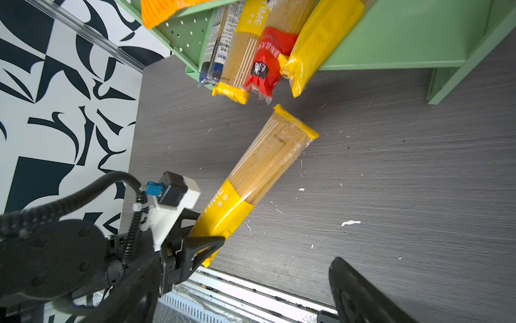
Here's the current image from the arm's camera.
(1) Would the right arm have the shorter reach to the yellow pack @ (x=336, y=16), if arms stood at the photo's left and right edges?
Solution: yes
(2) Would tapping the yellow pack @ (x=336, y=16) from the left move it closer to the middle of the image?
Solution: no
